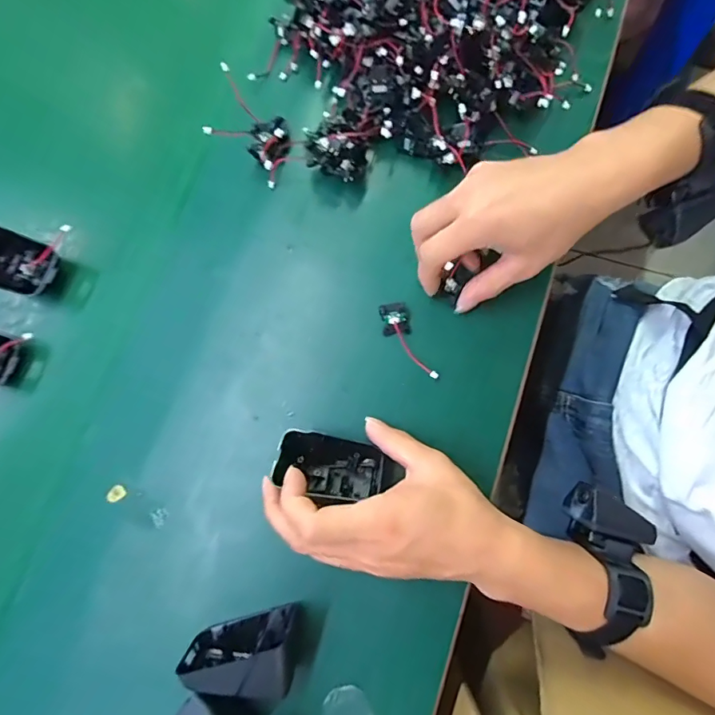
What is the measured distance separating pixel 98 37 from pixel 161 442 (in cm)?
77.0

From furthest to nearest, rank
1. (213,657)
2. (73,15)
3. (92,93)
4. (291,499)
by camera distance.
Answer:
1. (92,93)
2. (73,15)
3. (213,657)
4. (291,499)

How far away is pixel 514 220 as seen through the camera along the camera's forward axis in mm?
268

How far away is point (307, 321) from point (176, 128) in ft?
2.508

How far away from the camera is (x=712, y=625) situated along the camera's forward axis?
0.303 m

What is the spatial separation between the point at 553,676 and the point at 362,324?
11.19 inches

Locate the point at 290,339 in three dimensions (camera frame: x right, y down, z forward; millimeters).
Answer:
(-48, -15, 352)

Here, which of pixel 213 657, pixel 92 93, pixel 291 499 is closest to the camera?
pixel 291 499

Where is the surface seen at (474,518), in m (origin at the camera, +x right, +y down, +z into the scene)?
(0.073, 0.097, 0.274)

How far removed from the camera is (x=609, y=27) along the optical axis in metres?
0.371

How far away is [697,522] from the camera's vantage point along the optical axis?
34.8 centimetres

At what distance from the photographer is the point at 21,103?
2.655 ft

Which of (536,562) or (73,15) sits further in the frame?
(73,15)

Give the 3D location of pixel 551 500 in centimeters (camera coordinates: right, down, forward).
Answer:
(18.3, 13.2, 41.1)

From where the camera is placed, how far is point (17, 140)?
837 mm

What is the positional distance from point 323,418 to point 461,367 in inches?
4.41

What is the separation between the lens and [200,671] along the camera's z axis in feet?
0.952

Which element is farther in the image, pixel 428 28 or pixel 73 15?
pixel 73 15

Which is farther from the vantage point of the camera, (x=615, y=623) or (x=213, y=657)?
(x=213, y=657)

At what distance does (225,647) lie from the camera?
325 mm

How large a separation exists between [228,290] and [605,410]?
13.81 inches

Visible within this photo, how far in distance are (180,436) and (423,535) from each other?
197 mm

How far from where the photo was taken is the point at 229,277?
0.374 meters
